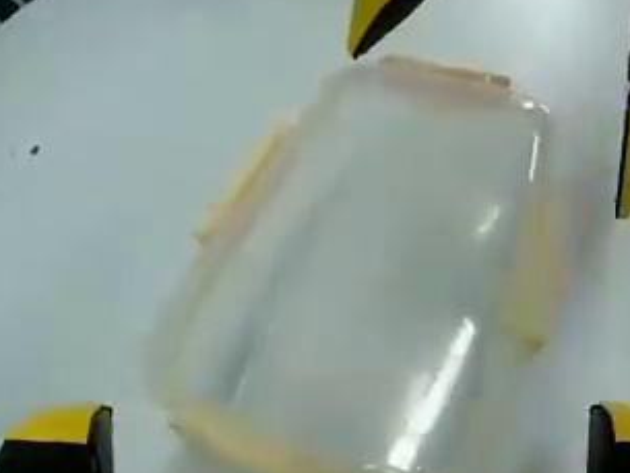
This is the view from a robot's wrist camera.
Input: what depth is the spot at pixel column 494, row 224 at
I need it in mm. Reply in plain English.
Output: The camera sees the spot at pixel column 494, row 224 at a depth of 218 mm.
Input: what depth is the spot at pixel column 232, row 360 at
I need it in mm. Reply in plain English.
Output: The camera sees the spot at pixel column 232, row 360 at a depth of 199 mm.
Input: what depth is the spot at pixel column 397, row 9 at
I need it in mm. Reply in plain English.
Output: The camera sees the spot at pixel column 397, row 9 at a depth of 179 mm.
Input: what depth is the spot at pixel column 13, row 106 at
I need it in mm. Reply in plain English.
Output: The camera sees the spot at pixel column 13, row 106 at a depth of 410 mm.
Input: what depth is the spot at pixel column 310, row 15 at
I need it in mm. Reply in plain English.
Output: The camera sees the spot at pixel column 310, row 15 at a depth of 385 mm.
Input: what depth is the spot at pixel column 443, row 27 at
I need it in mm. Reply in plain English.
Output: The camera sees the spot at pixel column 443, row 27 at a depth of 340 mm.
